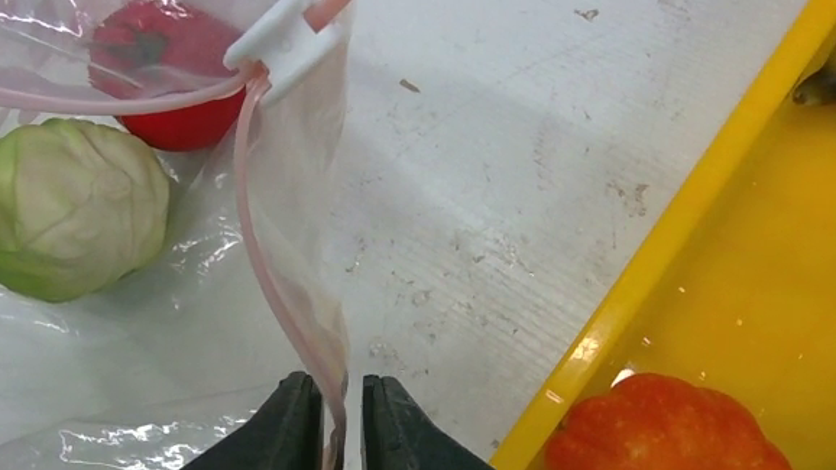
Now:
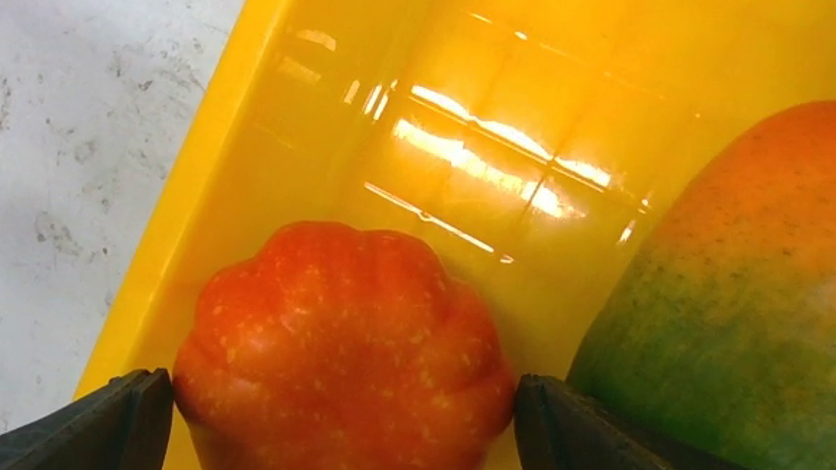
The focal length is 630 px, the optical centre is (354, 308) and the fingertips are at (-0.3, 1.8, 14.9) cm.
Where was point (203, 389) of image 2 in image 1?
out of view
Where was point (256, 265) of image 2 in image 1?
[638, 398]
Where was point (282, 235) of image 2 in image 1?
[651, 380]
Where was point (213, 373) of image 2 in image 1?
[620, 466]
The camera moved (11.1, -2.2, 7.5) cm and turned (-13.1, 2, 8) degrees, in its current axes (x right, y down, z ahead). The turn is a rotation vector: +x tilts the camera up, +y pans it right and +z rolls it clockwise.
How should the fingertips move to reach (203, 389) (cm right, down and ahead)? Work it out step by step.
In image 1: out of view, so can't triangulate
Depth: about 13.3 cm
Right of the camera = (x - centre x) * depth / focal length = (203 - 354) * 13.3 / 630 = -3.2 cm
Down from the camera = (y - centre y) * depth / focal length = (389 - 308) * 13.3 / 630 = 1.7 cm
From the fingertips = (right, down, depth) - fingertips = (-3.2, 1.7, 13.3) - (-0.3, 1.8, 14.9) = (-2.9, -0.1, -1.6) cm
Would closing now pinch that exact spot? maybe
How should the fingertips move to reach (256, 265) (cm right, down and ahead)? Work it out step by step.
In image 1: (638, 398)
Lens distortion: small
Corrected for the turn = (638, 398) rotated by (13.1, -2, -8) degrees = (612, 215)
Parallax in x = 612 - 256 = 356 px
Pixels from centre = 612 - 354 = 258 px
Depth = (focal length * move right - pixels from centre * move ahead) / parallax = (630 * 11.1 - 258 * 7.5) / 356 = (6993 - 1935) / 356 = 5058 / 356 = 14.2 cm
Right of the camera = (x - centre x) * depth / focal length = (256 - 354) * 14.2 / 630 = -2.2 cm
Down from the camera = (y - centre y) * depth / focal length = (265 - 308) * 14.2 / 630 = -1.0 cm
From the fingertips = (right, down, depth) - fingertips = (-2.2, -1.0, 14.2) - (-0.3, 1.8, 14.9) = (-1.9, -2.8, -0.7) cm
Would closing now pinch that exact spot? no
